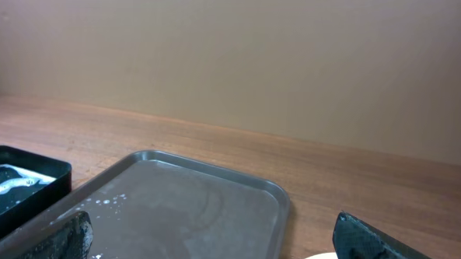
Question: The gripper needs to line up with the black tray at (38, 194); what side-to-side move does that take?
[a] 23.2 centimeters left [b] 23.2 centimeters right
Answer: a

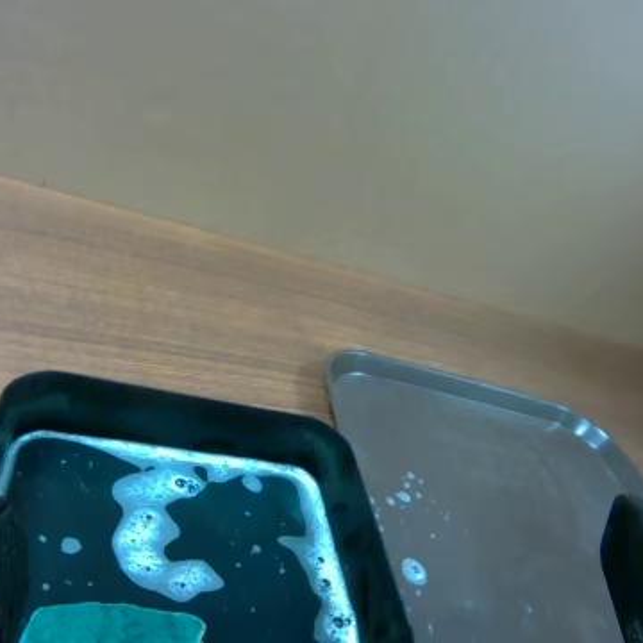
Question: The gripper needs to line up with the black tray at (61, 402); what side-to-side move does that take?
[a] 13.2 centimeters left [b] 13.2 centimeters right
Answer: a

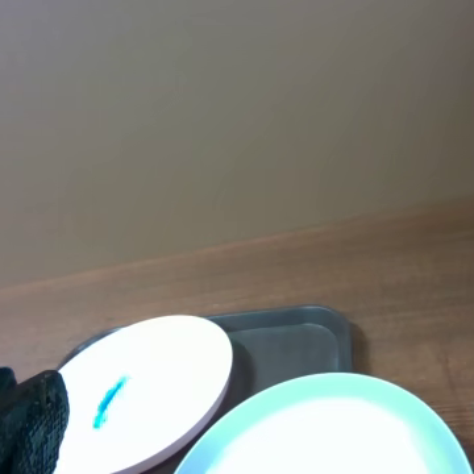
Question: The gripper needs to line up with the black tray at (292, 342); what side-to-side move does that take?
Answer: 1.7 centimeters right.

